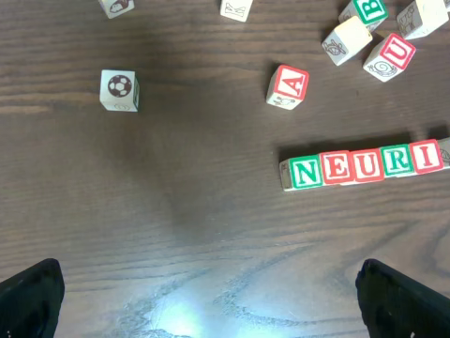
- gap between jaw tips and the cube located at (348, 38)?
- about 29.4 cm
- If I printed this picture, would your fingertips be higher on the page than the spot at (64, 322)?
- yes
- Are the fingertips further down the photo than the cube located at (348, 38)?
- yes
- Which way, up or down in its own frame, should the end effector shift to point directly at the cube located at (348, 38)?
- up
